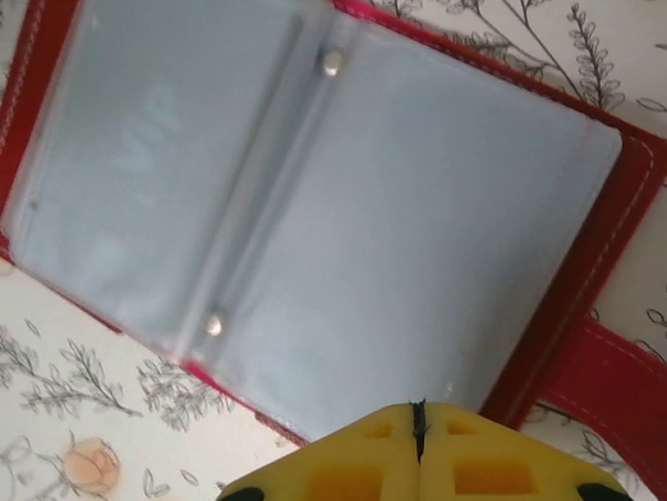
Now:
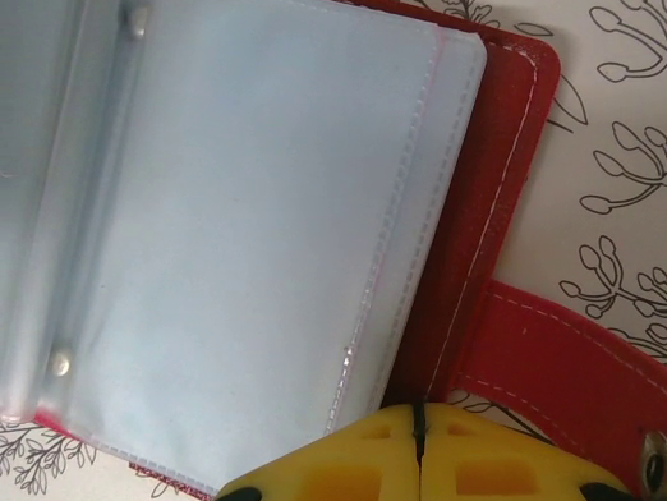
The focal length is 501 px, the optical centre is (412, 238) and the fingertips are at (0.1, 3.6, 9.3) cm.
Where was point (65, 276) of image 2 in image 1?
[233, 257]
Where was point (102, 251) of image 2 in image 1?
[269, 241]
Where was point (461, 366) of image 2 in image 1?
[551, 383]
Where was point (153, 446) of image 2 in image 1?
[286, 406]
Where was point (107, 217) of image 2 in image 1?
[279, 216]
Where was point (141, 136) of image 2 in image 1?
[319, 155]
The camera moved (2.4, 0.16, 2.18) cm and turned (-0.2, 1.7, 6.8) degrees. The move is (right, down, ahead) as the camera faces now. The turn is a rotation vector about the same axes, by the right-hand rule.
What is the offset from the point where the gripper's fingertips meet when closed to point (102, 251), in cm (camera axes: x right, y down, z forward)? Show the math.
Match in image 1: (269, 241)
Lens distortion: small
Without the rotation = (269, 241) rotated by (0.2, -1.7, -6.8) degrees = (254, 257)
Parallax in x = 254 − 102 = 152 px
Pixels from centre = 254 − 412 = -158 px
Depth = (focal length × move right − pixels from centre × move ahead) / parallax = (501 × 2.4 − (-158) × 2.18) / 152 = (1202.4 − (-344.44)) / 152 = 1546.84 / 152 = 10.2 cm
Right of the camera = (x − centre x) × depth / focal length = (102 − 412) × 10.2 / 501 = -6.3 cm
Down from the camera = (y − centre y) × depth / focal length = (251 − 238) × 10.2 / 501 = 0.3 cm
Offset = (right, down, depth) − fingertips = (-6.3, 0.3, 10.2) − (0.1, 3.6, 9.3) = (-6.4, -3.3, 0.9) cm
Would the fingertips close on that exact spot? no
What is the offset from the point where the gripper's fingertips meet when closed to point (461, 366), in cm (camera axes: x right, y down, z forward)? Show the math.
Match in image 1: (551, 383)
Lens distortion: small
Without the rotation = (551, 383) rotated by (0.2, -1.7, -6.8) degrees = (551, 363)
Parallax in x = 551 − 461 = 90 px
Pixels from centre = 551 − 412 = 139 px
Depth = (focal length × move right − pixels from centre × move ahead) / parallax = (501 × 2.4 − 139 × 2.18) / 90 = (1202.4 − 303.02) / 90 = 899.38 / 90 = 10.0 cm
Right of the camera = (x − centre x) × depth / focal length = (461 − 412) × 10.0 / 501 = 1.0 cm
Down from the camera = (y − centre y) × depth / focal length = (366 − 238) × 10.0 / 501 = 2.6 cm
Offset = (right, down, depth) − fingertips = (1.0, 2.6, 10.0) − (0.1, 3.6, 9.3) = (0.9, -1.0, 0.7) cm
Would the fingertips close on that exact spot? maybe
